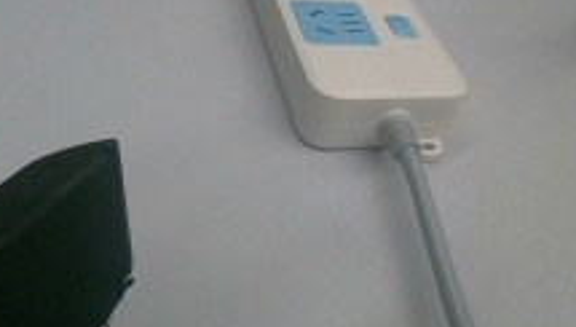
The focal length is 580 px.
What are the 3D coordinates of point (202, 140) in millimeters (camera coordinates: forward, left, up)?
(231, 32, 9)

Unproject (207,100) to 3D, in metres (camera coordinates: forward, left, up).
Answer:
(0.247, 0.033, 0.027)

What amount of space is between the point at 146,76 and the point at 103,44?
2.7cm

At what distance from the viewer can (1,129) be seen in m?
0.219

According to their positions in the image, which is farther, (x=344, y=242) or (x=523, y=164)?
(x=523, y=164)

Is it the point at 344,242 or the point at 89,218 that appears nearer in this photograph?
the point at 89,218

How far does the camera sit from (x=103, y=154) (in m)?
0.085

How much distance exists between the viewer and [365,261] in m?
0.203

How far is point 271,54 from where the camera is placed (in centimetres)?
26.6

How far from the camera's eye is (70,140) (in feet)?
0.725

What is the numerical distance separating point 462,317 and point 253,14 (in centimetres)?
18.7

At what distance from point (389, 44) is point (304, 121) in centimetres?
5.4

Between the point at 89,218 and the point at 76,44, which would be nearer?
the point at 89,218

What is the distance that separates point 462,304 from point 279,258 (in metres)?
0.061

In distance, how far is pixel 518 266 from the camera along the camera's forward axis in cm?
21.1

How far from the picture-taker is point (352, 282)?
19.6 cm

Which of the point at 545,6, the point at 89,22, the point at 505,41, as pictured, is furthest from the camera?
the point at 545,6

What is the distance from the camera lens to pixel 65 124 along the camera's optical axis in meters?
0.226

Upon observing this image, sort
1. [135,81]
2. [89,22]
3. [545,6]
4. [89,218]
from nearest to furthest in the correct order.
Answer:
1. [89,218]
2. [135,81]
3. [89,22]
4. [545,6]

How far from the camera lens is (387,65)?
0.236 meters

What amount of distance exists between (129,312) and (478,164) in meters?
0.151

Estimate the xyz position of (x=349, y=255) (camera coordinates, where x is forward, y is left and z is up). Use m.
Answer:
(0.203, -0.022, -0.032)
